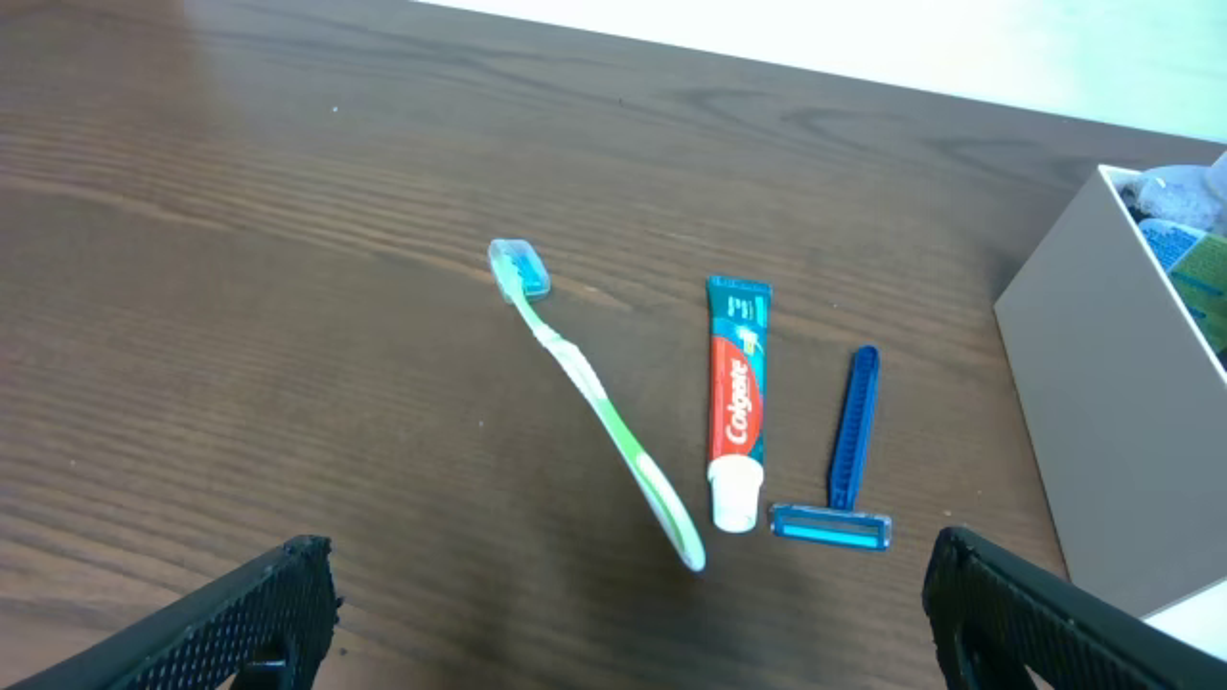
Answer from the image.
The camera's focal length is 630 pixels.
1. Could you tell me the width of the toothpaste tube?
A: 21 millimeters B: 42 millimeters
A
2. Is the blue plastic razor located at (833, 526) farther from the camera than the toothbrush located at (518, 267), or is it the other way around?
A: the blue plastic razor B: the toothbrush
B
